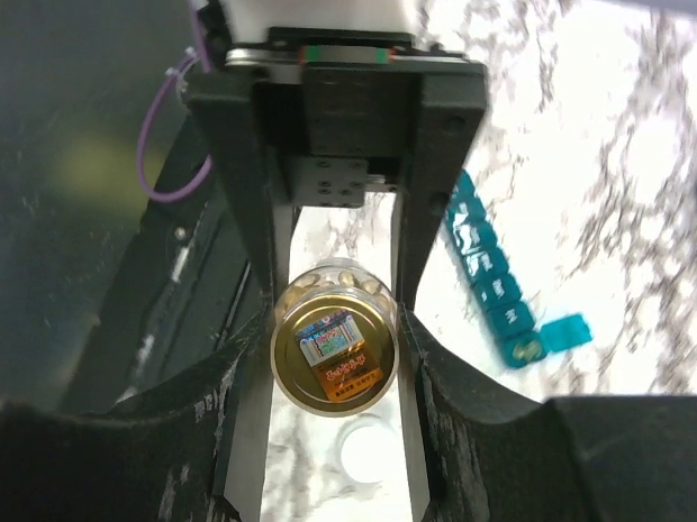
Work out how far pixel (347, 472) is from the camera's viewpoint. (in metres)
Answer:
Roughly 0.318 m
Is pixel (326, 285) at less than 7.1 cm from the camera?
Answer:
Nope
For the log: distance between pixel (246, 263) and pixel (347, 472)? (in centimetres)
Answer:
Roughly 23.3 cm
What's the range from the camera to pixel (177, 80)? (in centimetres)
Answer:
Roughly 51.7 cm
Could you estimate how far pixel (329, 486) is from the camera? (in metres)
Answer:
Roughly 0.393 m
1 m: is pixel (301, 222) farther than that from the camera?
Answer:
Nope
